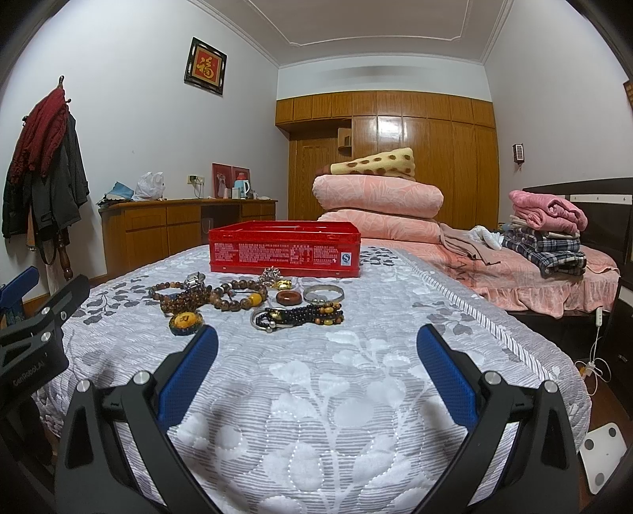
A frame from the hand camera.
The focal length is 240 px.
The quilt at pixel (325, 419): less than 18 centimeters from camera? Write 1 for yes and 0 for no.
1

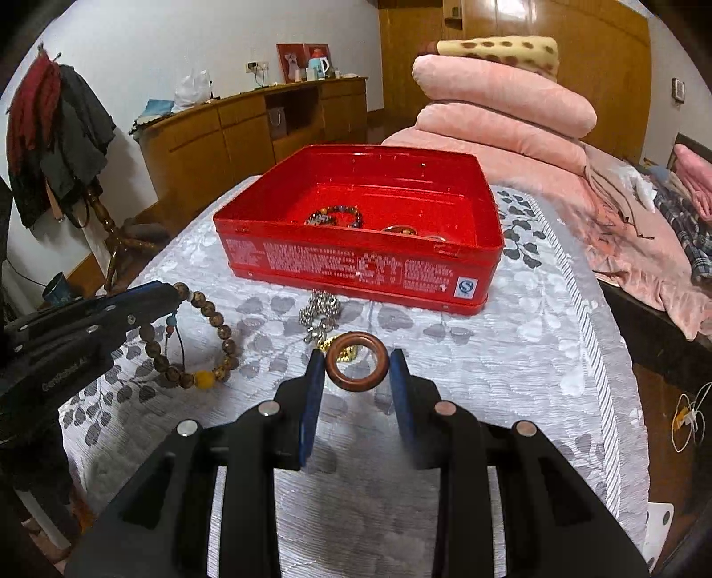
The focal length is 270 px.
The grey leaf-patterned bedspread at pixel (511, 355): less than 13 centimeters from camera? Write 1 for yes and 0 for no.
0

